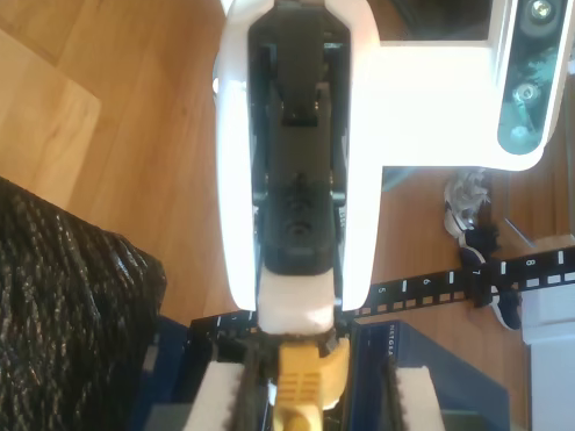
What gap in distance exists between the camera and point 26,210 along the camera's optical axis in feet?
1.91

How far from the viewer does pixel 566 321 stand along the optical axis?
3.59m

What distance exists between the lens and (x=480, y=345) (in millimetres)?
3241

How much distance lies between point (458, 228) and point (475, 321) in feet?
1.50

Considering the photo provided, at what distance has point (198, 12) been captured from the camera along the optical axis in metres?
2.35

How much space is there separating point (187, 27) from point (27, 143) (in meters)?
1.66

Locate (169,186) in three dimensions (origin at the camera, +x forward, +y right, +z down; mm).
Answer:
(2075, -343, -84)

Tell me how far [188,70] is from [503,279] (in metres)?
1.84

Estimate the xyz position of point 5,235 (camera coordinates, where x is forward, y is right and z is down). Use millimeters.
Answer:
(561, -217, 15)

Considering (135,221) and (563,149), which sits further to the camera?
(563,149)

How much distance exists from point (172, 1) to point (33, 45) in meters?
0.57

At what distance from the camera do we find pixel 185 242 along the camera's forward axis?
2080 millimetres

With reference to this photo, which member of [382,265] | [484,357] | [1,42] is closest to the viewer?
[1,42]

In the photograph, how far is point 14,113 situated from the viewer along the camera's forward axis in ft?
2.34

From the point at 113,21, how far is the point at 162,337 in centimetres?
152.9

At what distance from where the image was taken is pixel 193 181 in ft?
7.08

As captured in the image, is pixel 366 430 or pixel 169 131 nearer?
pixel 366 430

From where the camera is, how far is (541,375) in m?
3.56

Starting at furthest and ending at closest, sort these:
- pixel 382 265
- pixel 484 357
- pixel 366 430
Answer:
pixel 484 357 → pixel 382 265 → pixel 366 430

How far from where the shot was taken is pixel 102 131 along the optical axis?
6.324 feet

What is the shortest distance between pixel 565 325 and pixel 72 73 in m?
2.78

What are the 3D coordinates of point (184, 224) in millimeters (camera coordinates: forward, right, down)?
(2089, -302, 27)

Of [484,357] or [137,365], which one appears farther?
[484,357]
